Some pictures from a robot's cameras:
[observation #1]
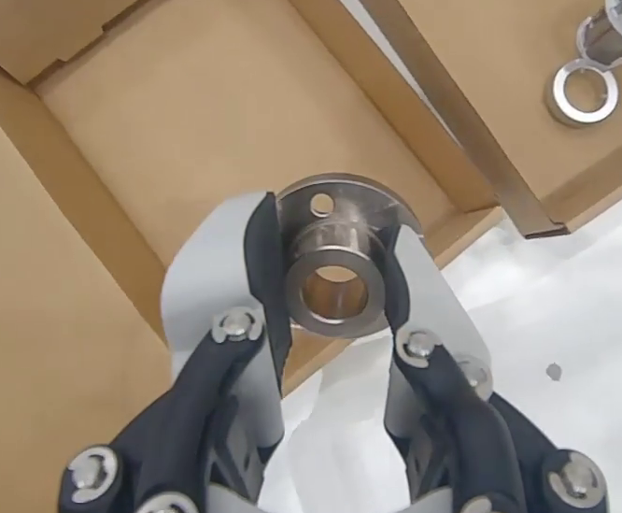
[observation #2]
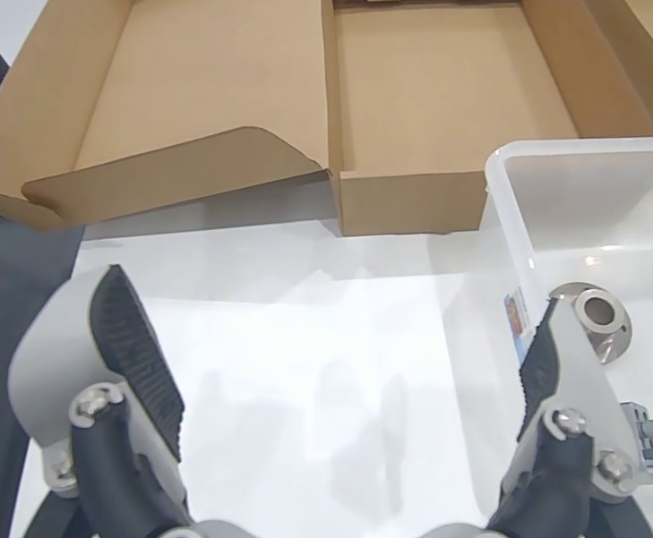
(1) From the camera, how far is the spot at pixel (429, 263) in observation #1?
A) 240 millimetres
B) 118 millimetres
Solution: B
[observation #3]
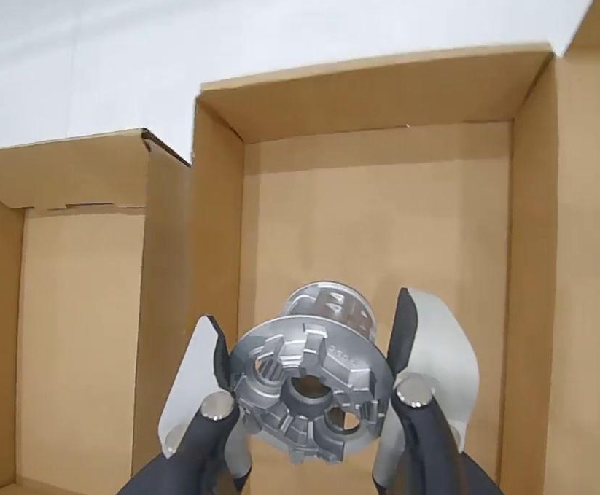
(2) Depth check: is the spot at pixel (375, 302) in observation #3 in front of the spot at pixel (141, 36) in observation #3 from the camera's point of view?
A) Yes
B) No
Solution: A
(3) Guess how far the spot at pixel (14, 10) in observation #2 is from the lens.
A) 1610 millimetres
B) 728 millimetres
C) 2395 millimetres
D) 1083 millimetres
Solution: D
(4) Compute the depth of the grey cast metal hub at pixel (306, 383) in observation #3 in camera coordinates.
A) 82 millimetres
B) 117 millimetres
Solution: B
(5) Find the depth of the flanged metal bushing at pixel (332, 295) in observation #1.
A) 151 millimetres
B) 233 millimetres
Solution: A
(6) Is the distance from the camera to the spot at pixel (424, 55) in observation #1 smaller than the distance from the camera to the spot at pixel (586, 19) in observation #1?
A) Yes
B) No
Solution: A
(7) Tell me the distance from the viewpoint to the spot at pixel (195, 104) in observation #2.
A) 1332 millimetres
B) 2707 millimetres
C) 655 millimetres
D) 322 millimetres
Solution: D
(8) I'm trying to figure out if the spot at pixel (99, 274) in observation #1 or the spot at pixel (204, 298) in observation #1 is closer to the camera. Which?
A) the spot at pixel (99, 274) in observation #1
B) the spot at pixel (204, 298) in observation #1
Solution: B
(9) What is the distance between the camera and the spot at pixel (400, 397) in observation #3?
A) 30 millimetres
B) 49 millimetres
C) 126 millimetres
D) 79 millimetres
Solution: D
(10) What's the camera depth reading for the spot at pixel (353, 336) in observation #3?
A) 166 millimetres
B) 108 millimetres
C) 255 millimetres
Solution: B
